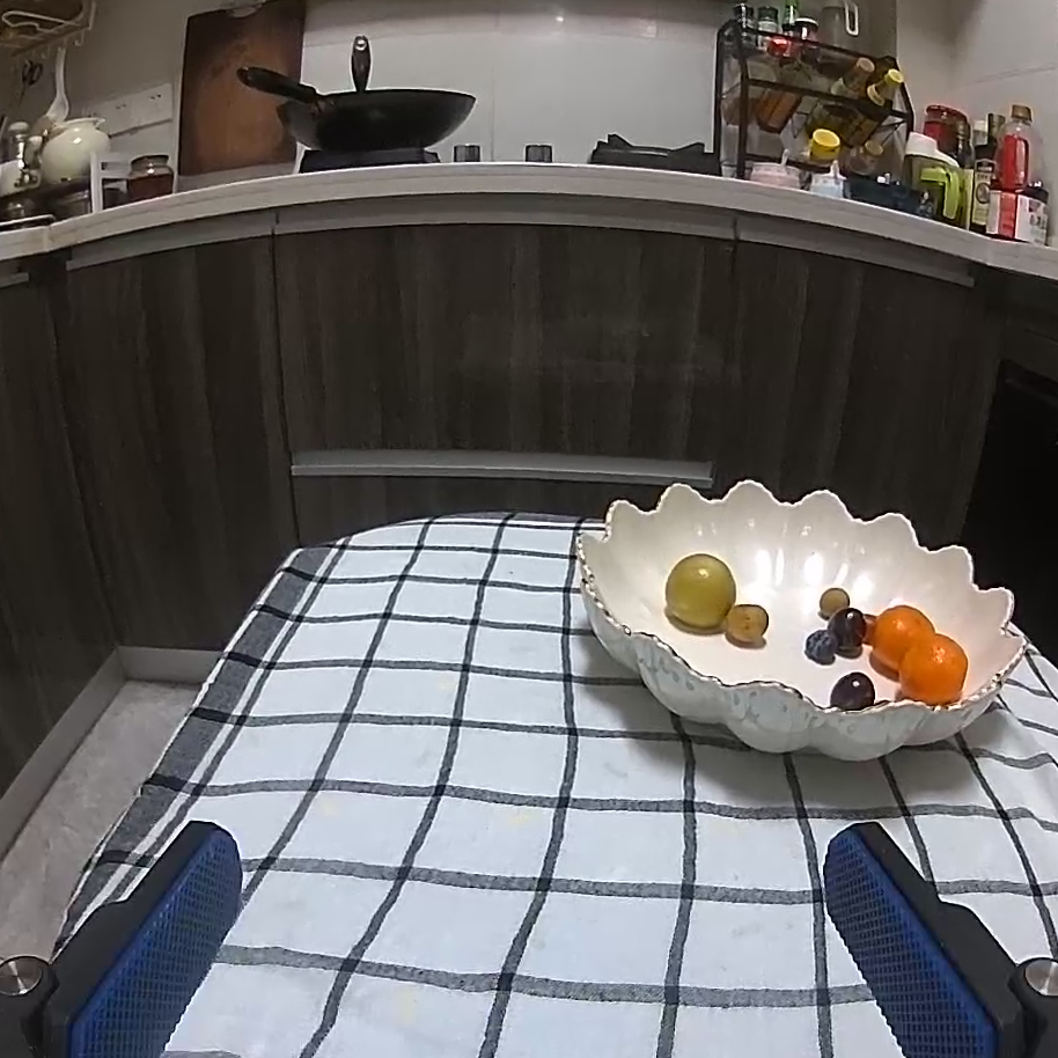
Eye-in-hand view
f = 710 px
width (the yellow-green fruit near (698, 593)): 1.8 in
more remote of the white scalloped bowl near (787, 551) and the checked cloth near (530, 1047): the white scalloped bowl
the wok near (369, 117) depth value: 33.1 in
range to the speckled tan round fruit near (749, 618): 17.1 in
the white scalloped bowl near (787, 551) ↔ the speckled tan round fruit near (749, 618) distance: 4.4 in
